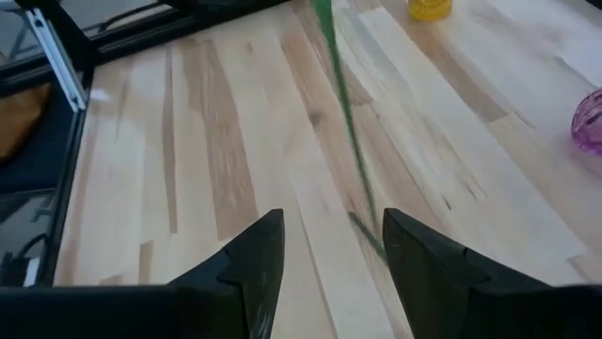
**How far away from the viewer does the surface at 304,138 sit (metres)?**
approximately 0.368 m

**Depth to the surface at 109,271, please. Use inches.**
approximately 12.5 in

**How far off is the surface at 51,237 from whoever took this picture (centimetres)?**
approximately 35.4 cm

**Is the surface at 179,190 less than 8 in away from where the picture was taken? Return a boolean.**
false

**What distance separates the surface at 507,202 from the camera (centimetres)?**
approximately 28.2 cm

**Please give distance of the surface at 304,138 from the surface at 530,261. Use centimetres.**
approximately 25.0 cm

